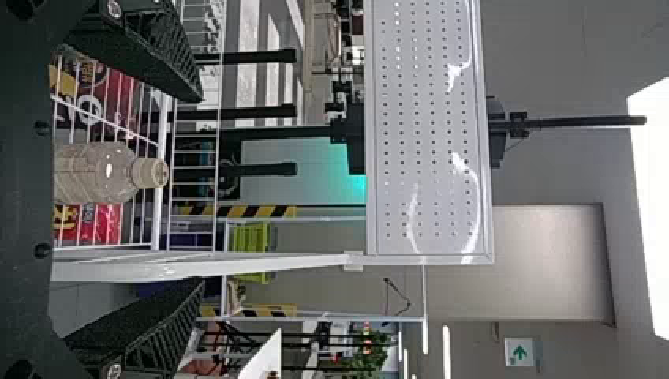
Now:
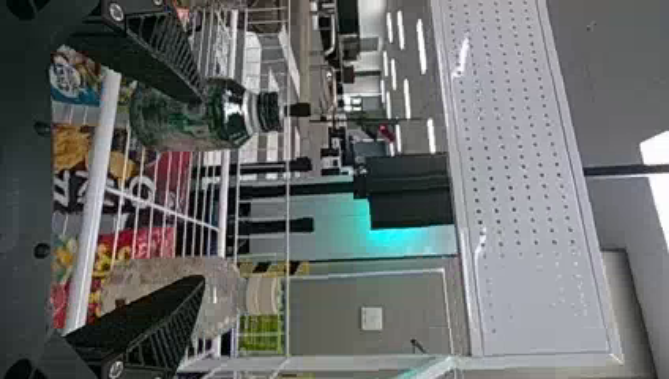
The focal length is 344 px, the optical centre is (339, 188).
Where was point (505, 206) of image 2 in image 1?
[411, 129]
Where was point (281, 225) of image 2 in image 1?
[267, 168]
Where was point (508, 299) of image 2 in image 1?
[404, 209]
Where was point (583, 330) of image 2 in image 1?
[465, 237]
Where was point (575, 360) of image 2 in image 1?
[453, 261]
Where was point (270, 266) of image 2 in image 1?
[259, 209]
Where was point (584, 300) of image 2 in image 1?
[470, 213]
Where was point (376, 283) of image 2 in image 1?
[358, 228]
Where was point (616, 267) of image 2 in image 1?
[590, 220]
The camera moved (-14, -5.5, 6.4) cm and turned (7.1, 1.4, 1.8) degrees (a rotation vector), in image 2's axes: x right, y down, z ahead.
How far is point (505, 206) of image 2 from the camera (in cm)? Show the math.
Match in image 1: (411, 129)
Lens distortion: small
With the camera's turn undone = (411, 129) rotated by (-7.1, -1.4, -1.8) degrees = (400, 170)
Parallax in x = 400 - 505 = -105 px
Pixels from centre = 400 - 339 = 61 px
Depth = (focal length · move right - pixels from centre · move ahead) / parallax = (344 · (-14) - 61 · 6.4) / (-105) = (-4816 - 390.4) / (-105) = -5206.4 / (-105) = 49.6 cm
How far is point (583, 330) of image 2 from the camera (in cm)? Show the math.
Match in image 1: (465, 237)
Lens distortion: small
With the camera's turn undone = (465, 237) rotated by (-7.1, -1.4, -1.8) degrees = (461, 277)
Parallax in x = 461 - 583 = -122 px
Pixels from centre = 461 - 339 = 122 px
Depth = (focal length · move right - pixels from centre · move ahead) / parallax = (344 · (-14) - 122 · 6.4) / (-122) = (-4816 - 780.8) / (-122) = -5596.8 / (-122) = 45.9 cm
